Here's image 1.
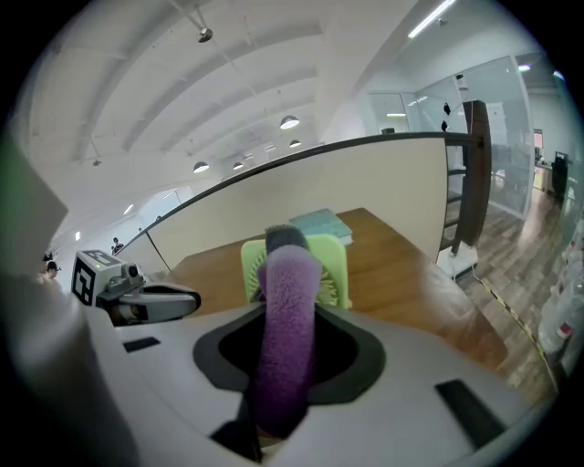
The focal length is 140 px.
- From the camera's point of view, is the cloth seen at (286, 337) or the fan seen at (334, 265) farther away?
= fan
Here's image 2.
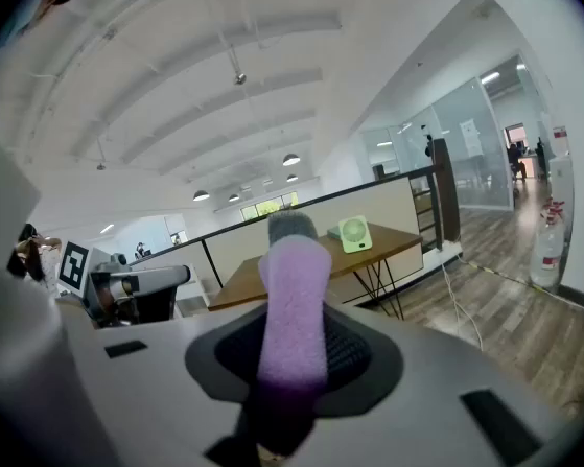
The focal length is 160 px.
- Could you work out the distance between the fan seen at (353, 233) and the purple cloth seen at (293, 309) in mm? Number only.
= 705
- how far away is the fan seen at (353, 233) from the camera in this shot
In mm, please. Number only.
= 716
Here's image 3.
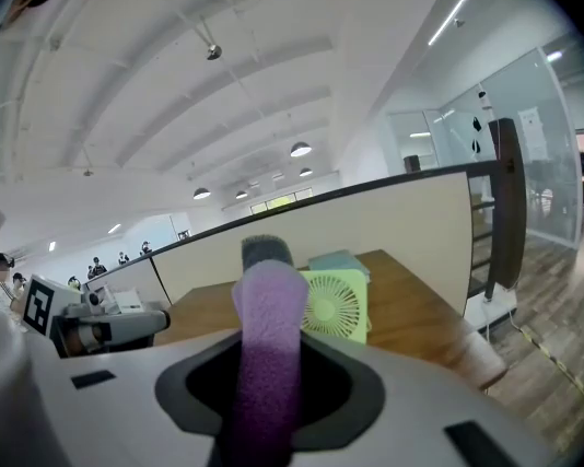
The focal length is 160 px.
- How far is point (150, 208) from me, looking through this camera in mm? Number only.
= 4115
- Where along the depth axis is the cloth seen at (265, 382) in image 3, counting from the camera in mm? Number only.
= 61
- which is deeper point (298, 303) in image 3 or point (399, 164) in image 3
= point (399, 164) in image 3
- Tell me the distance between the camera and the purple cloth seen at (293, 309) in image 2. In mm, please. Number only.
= 76
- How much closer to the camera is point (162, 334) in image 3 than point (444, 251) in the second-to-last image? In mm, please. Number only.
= 893
